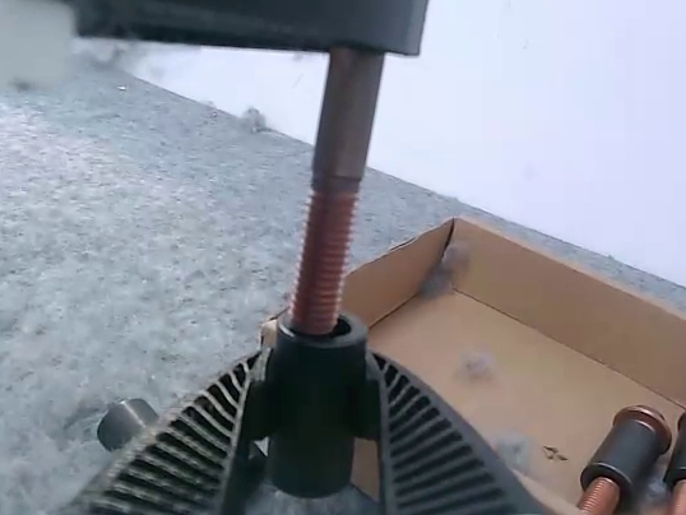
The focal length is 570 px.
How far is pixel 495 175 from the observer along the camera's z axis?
0.420 metres

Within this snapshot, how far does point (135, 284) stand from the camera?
0.879 ft

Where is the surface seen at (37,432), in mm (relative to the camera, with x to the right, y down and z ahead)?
(-98, 56, 187)

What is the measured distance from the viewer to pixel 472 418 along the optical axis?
0.744 feet

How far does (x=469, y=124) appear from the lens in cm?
41.8

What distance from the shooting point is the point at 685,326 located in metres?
0.248

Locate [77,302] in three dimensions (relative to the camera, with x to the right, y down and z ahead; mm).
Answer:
(-114, 19, 249)

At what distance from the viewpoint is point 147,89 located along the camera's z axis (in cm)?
56.2

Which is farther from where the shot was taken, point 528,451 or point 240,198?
point 240,198

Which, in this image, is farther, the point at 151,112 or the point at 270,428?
the point at 151,112

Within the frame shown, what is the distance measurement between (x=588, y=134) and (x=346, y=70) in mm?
334

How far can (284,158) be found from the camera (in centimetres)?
45.9

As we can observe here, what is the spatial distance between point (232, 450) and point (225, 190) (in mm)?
303

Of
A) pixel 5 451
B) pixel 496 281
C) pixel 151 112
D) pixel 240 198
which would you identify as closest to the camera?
pixel 5 451

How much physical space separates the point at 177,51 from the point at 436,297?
0.390 m

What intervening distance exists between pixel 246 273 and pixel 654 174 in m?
0.266

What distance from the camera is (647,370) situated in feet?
0.863
